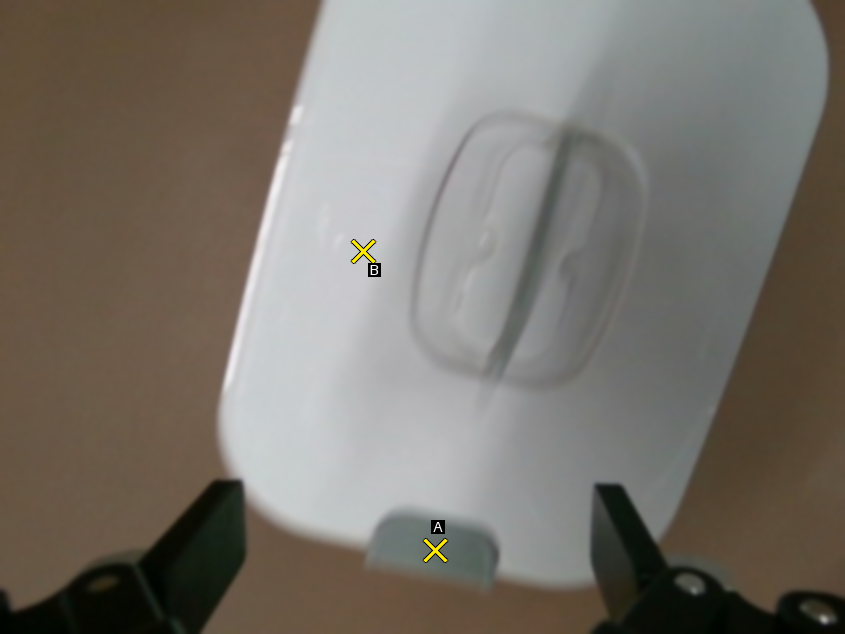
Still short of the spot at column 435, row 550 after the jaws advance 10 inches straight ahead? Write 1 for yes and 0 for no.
0
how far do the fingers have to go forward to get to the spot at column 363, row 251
4.4 inches
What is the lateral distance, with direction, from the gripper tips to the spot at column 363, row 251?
1.3 inches left
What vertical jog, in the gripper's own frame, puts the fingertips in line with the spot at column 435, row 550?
3.4 inches down
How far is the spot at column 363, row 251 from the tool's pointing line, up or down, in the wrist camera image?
2.5 inches up
